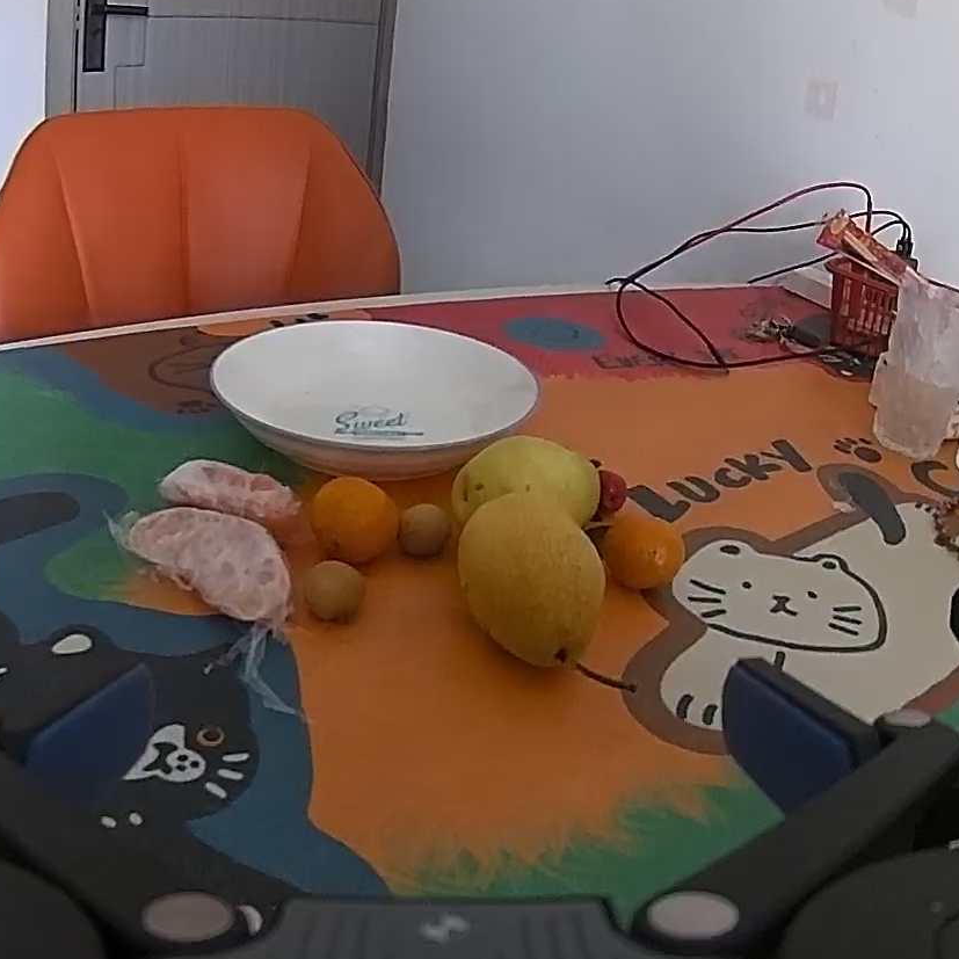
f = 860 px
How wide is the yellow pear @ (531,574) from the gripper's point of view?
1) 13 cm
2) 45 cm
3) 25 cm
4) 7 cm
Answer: 4
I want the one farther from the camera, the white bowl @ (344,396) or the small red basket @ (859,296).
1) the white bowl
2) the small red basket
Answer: 2
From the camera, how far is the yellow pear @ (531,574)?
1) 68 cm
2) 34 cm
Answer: 2
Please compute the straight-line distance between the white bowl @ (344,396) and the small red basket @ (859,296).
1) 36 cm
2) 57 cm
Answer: 2
